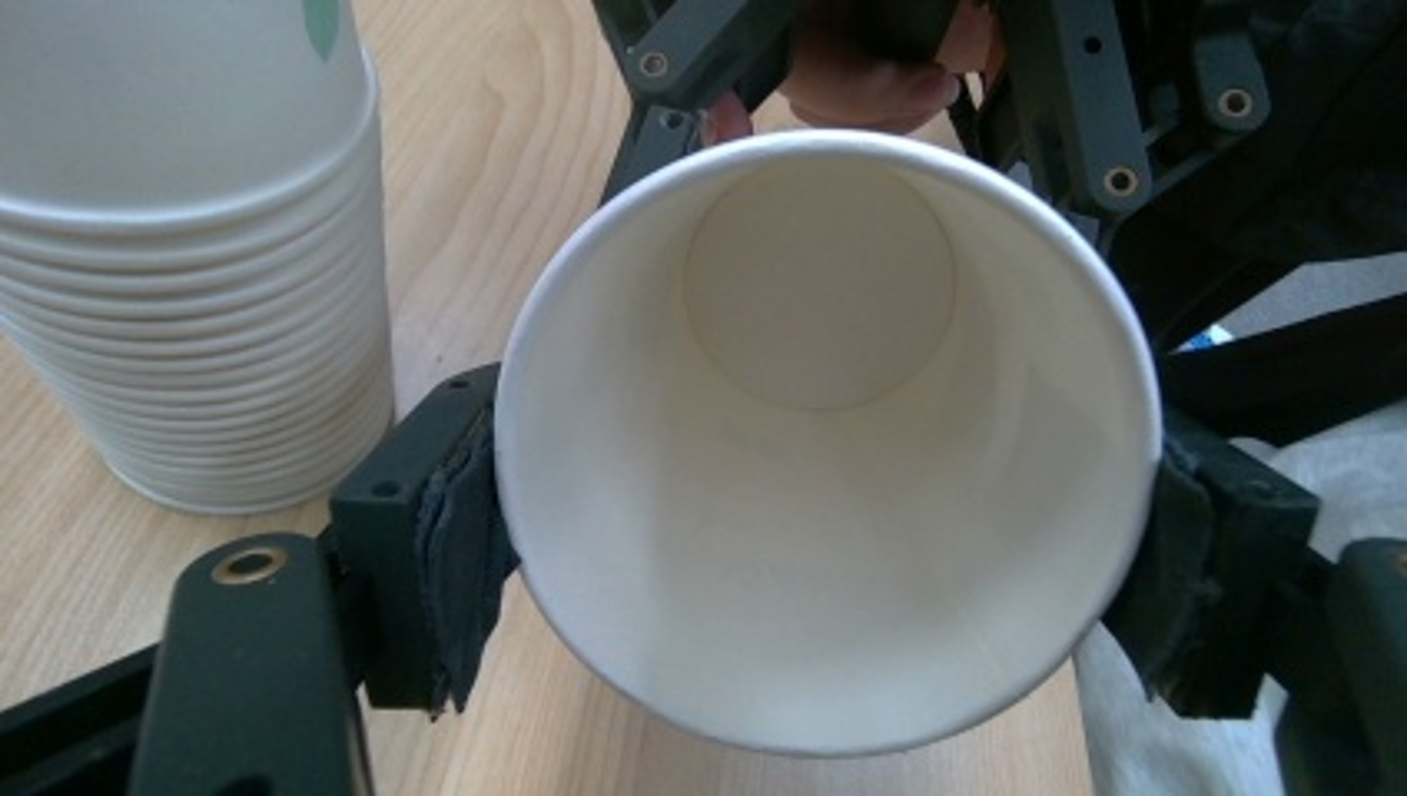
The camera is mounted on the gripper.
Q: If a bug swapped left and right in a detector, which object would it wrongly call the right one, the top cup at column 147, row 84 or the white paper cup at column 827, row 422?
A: the top cup
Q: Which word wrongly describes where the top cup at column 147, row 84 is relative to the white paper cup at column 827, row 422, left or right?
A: right
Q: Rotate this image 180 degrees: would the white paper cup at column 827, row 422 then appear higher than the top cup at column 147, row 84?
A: yes
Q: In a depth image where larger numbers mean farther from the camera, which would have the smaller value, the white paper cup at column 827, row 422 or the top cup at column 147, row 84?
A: the top cup
